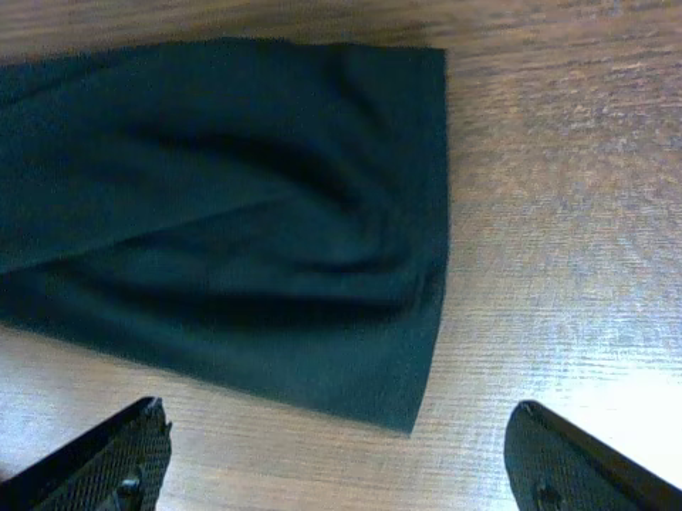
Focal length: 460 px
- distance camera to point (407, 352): 15.4 cm
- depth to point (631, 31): 12.5 cm
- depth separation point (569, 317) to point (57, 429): 5.3 cm
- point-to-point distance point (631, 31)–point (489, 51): 3.7 cm
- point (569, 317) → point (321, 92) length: 10.4 cm
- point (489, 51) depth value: 13.4 cm
